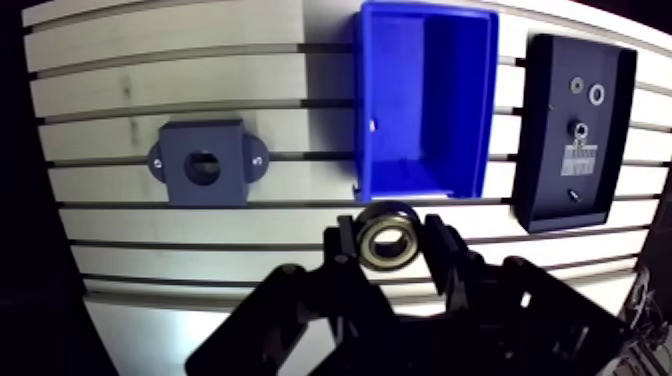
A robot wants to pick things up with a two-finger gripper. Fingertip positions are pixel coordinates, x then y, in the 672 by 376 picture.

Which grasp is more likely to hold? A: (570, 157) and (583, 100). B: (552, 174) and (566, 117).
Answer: A

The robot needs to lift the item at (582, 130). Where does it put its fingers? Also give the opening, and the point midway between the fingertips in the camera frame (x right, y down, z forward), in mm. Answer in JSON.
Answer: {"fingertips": [[569, 146], [581, 112]], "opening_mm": 40, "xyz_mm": [273, -67, 342]}

